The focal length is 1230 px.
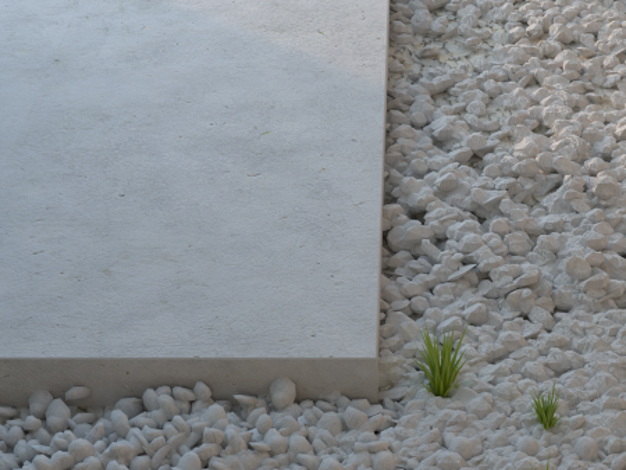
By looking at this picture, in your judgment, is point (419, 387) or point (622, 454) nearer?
point (622, 454)

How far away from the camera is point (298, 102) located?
2714mm

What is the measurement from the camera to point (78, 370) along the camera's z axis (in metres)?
2.09

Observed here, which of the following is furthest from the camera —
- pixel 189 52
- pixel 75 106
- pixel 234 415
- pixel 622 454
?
pixel 189 52

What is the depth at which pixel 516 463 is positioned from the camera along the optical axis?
1.91m

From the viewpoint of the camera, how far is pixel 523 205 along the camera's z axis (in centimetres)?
251

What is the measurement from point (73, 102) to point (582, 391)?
4.36ft

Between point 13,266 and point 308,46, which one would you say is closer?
point 13,266

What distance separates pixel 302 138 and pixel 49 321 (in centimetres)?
71

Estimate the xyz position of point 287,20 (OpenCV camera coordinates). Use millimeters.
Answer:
(-60, -520, 3027)

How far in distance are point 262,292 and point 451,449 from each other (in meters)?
0.46

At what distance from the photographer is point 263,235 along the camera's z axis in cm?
233

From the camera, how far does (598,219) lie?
2.42m

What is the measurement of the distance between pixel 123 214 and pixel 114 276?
19cm

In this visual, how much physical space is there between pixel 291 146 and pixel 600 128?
707mm

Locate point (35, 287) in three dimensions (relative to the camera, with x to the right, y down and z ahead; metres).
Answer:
(-0.50, 0.10, 2.24)

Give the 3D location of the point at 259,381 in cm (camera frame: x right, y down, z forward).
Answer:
(-9, 25, 208)

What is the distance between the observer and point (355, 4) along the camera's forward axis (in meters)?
3.08

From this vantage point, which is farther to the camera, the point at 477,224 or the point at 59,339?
the point at 477,224

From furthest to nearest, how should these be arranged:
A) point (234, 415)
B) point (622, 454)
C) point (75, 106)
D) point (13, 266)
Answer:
point (75, 106) → point (13, 266) → point (234, 415) → point (622, 454)

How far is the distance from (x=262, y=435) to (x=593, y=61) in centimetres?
145

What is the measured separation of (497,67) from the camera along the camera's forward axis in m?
2.96

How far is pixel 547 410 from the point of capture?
197 cm
